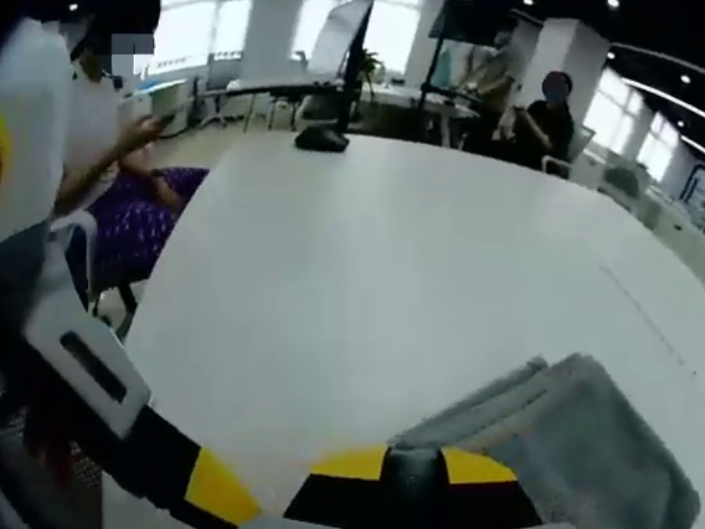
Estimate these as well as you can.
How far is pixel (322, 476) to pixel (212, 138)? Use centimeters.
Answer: ~363.1cm
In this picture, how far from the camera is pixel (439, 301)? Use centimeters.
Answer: ~25.0cm
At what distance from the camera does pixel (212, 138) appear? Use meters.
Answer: ~3.004m
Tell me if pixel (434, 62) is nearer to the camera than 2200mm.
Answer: yes
